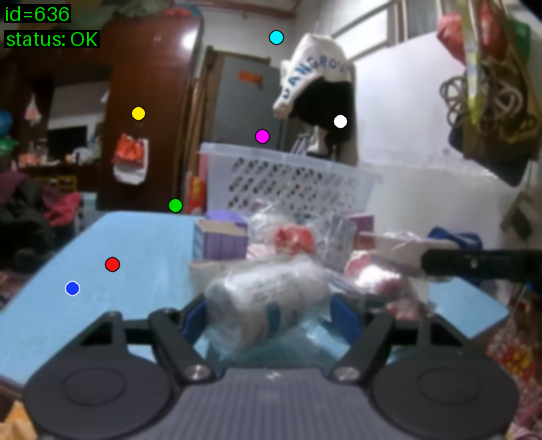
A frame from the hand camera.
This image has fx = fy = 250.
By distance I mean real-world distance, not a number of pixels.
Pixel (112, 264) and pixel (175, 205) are 2.38 metres apart.
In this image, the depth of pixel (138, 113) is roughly 1.95 metres.
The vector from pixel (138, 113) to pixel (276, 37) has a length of 1.96 metres.
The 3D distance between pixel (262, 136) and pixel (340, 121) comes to 1.54 metres.
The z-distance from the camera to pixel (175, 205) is 2.44 metres.
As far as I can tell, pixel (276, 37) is 2.45 metres from the camera.
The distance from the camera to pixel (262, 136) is 2.69 metres.
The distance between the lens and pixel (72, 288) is 0.17 metres.
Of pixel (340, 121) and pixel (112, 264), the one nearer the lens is pixel (112, 264).
